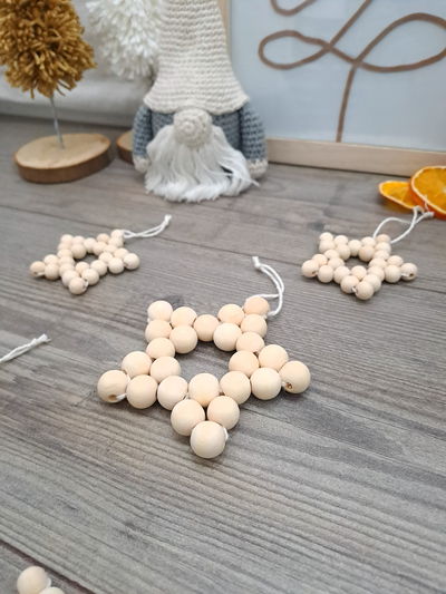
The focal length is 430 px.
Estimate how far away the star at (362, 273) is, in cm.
25.9
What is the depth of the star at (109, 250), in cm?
29.5
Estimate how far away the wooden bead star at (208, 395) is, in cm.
20.0
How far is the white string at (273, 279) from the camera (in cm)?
25.1
